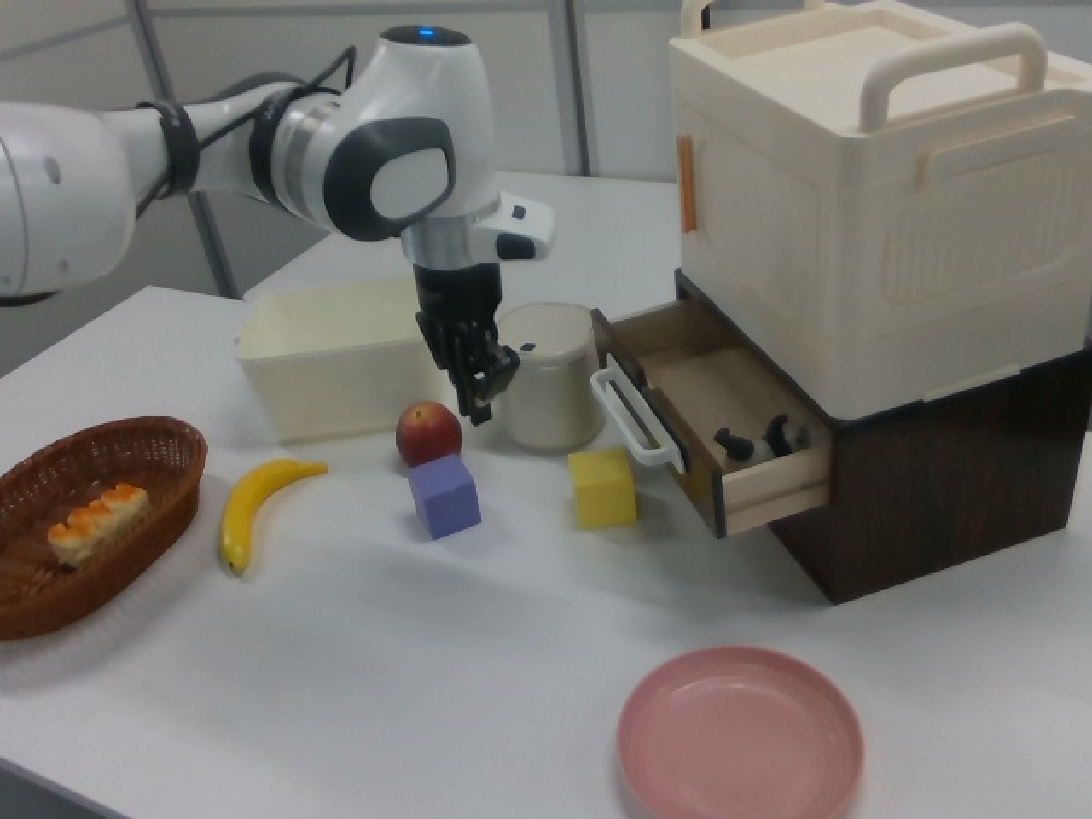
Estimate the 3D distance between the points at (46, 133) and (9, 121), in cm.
1.9
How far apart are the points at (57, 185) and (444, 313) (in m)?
0.366
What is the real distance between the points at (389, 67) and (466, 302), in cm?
20.6
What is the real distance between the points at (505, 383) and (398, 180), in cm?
24.7
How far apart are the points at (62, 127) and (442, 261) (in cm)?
32.5
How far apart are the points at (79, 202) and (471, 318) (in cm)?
36.9
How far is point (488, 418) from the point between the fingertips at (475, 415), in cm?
2.2
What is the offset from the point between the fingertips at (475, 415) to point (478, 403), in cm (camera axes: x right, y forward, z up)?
0.5, -3.2, 1.1
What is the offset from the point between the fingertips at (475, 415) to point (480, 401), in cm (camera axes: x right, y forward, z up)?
0.7, -3.6, 1.3
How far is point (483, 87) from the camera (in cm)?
78.2
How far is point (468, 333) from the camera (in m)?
0.901
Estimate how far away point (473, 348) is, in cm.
90.6
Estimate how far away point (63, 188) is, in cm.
56.0
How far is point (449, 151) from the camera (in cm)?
76.3
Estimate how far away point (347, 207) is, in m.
0.727
